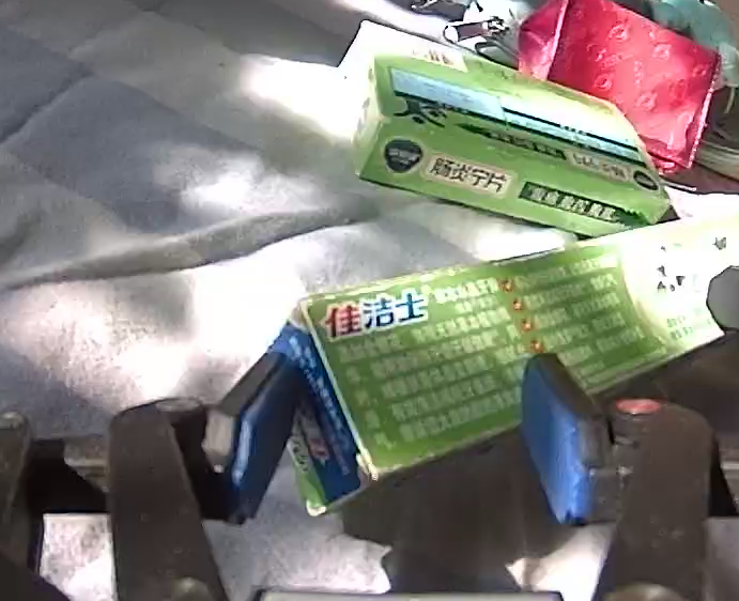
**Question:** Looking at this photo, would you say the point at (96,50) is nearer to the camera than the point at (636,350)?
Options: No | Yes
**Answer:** No

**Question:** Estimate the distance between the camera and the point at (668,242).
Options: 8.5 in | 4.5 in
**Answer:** 8.5 in

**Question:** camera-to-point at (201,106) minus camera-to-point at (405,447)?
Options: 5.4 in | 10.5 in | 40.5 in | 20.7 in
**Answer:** 5.4 in

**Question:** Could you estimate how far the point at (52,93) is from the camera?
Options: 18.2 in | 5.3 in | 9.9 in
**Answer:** 9.9 in

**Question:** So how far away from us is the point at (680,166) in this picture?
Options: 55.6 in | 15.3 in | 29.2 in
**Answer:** 15.3 in

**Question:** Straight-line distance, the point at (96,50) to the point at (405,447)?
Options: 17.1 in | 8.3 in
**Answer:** 8.3 in

